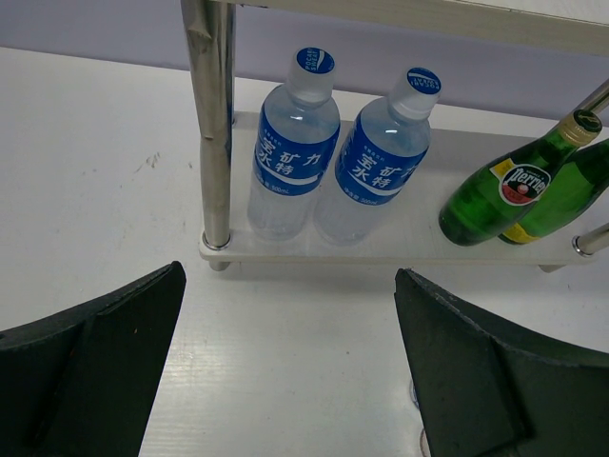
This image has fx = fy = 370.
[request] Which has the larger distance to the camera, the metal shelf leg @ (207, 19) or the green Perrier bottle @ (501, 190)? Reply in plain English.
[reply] Of the metal shelf leg @ (207, 19) and the green Perrier bottle @ (501, 190), the one with the larger depth is the green Perrier bottle.
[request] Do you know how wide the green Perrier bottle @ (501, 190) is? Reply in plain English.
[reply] The green Perrier bottle @ (501, 190) has a width of 1.9 inches.
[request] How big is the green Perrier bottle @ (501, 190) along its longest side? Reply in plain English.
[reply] The actual length of the green Perrier bottle @ (501, 190) is close to 7.3 inches.
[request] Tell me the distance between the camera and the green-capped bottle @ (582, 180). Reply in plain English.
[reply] The depth of the green-capped bottle @ (582, 180) is 14.0 inches.
